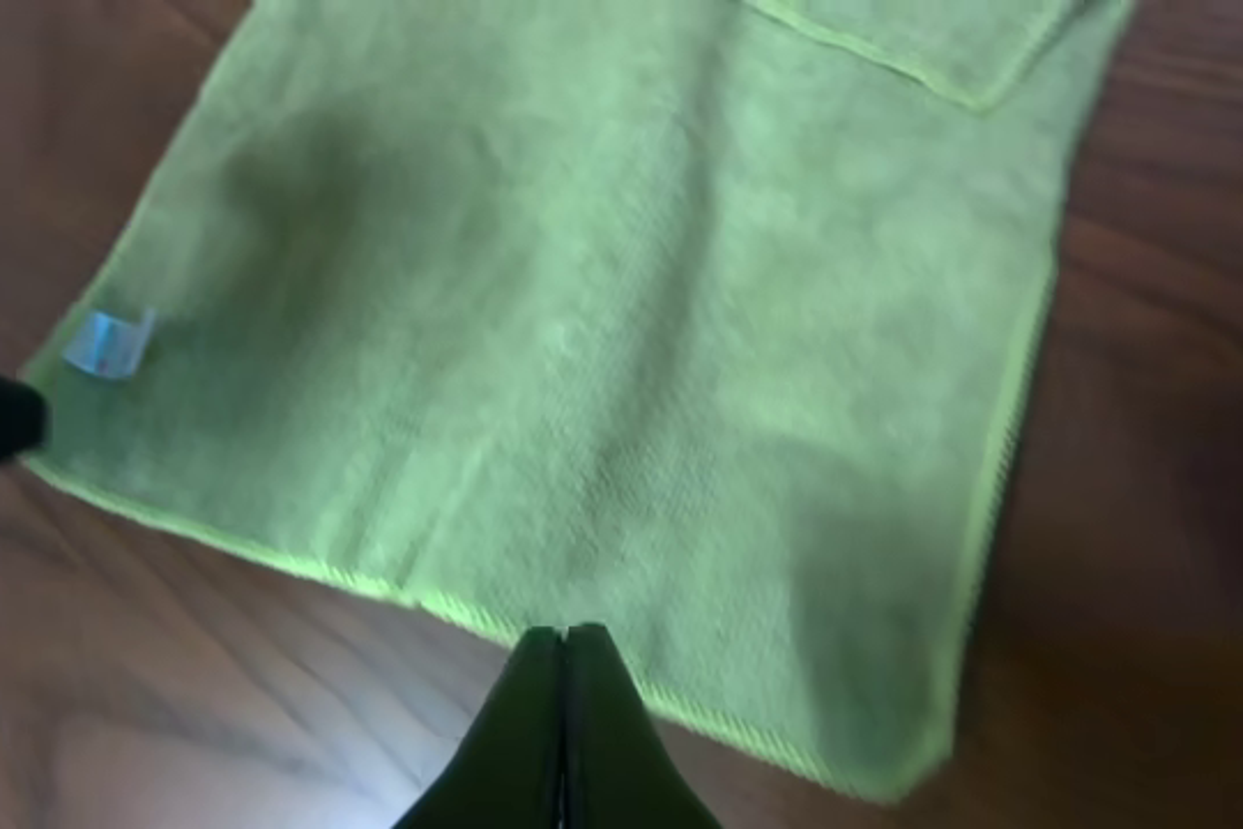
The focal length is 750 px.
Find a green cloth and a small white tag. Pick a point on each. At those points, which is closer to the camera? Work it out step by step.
Green cloth: at (585, 263), depth: about 21.2 cm
Small white tag: at (104, 348), depth: about 24.3 cm
Depths: 21.2 < 24.3
Closer: green cloth
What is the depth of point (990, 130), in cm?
19.6
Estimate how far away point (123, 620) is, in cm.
21.4
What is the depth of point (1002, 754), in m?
0.153
